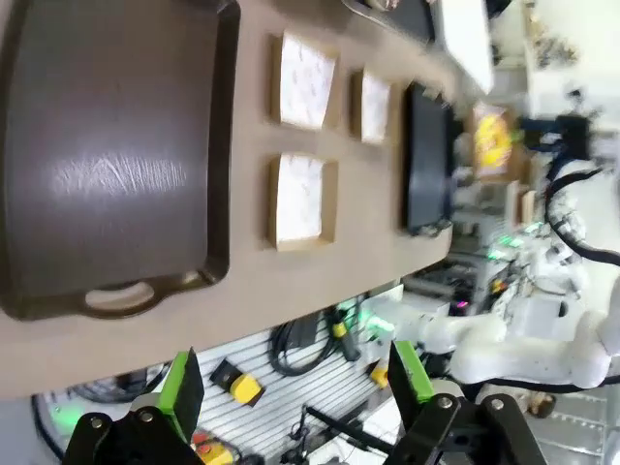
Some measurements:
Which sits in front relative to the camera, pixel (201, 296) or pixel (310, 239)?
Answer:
Pixel (201, 296) is the nearer one.
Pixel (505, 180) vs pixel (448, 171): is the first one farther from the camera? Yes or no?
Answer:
no
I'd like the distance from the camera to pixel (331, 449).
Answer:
The camera is 36.4 inches from pixel (331, 449).
